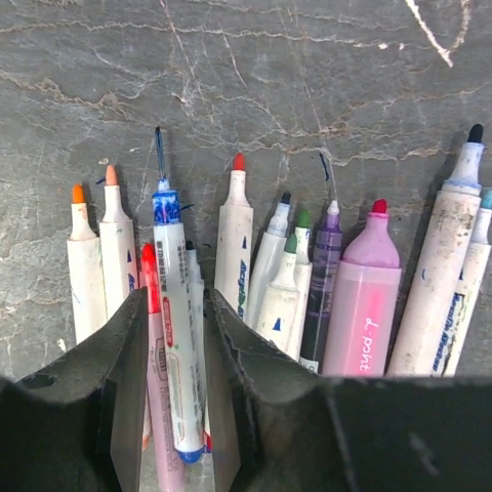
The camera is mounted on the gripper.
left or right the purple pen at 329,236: right
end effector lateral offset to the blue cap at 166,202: left by 0.4cm
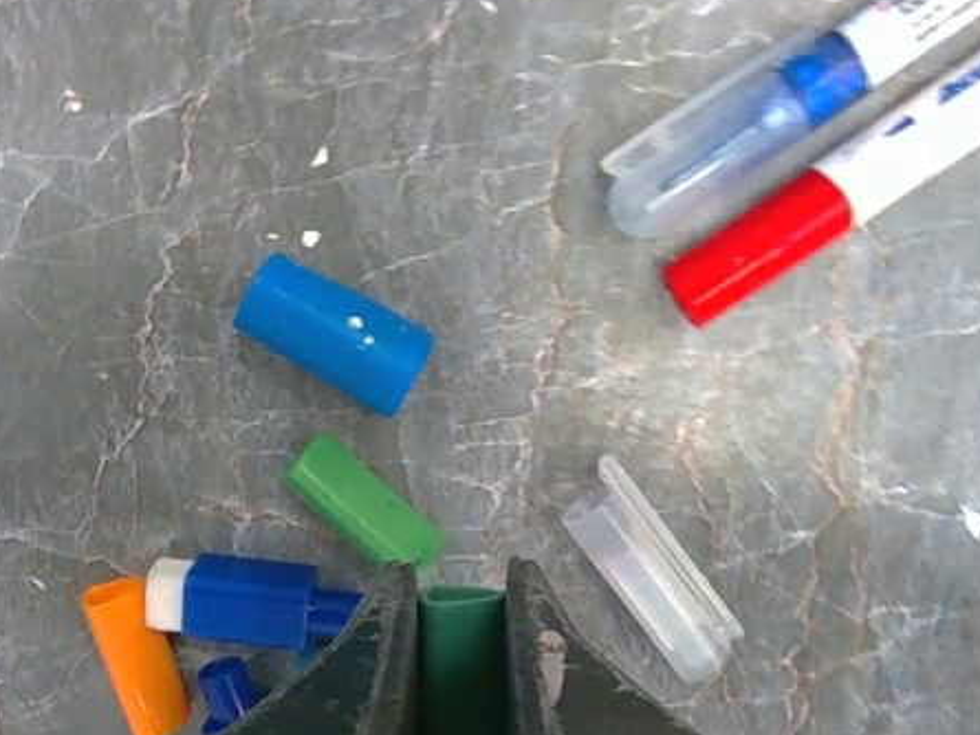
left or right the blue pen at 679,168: right
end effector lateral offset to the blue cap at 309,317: left by 2.5cm
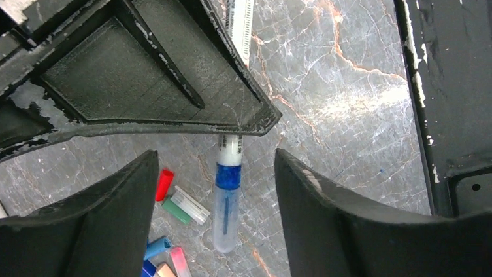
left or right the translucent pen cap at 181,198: left
